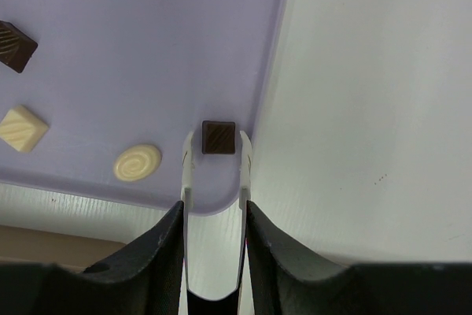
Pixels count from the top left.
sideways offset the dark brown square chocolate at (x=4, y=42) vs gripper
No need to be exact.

Left 15 centimetres

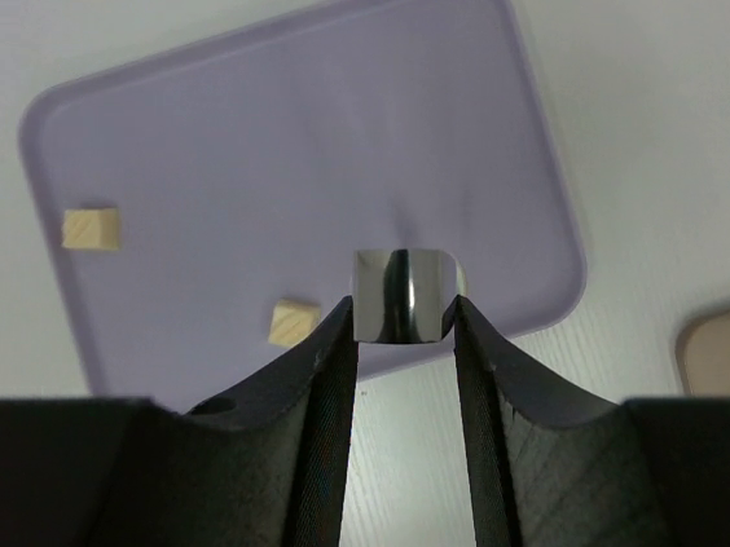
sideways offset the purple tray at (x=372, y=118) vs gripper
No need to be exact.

Left 2 centimetres

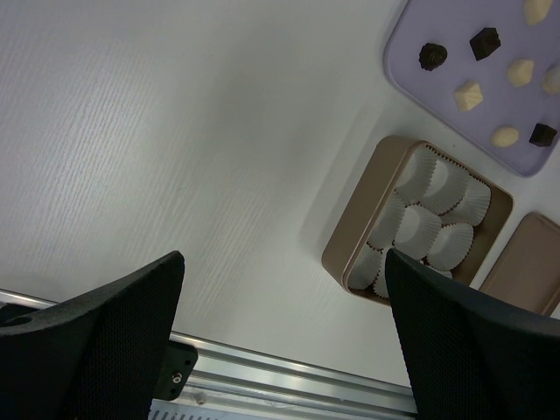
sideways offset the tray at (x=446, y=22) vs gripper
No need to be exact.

Right 18 centimetres

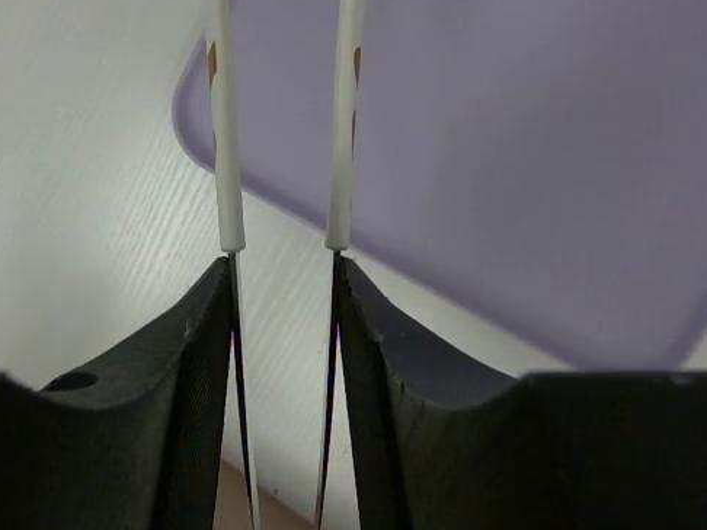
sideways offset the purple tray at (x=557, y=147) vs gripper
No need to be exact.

Right 14 centimetres

